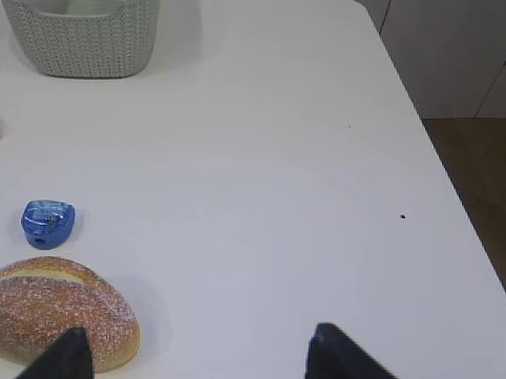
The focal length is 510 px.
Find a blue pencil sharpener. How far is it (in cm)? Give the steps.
Position in the image: (47, 220)
Edge pixels: (22, 225), (72, 225)
Size in the image = 72 - 22 = 50 px
True size ≈ 3.7 cm
Depth = focal length × true size / size in the image = 510 × 3.7 / 50 = 37.7 cm
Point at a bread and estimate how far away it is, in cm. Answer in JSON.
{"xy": [38, 298], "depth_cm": 30.8}
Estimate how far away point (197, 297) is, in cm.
38.3
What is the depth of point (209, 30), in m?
0.61
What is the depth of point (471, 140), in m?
1.62
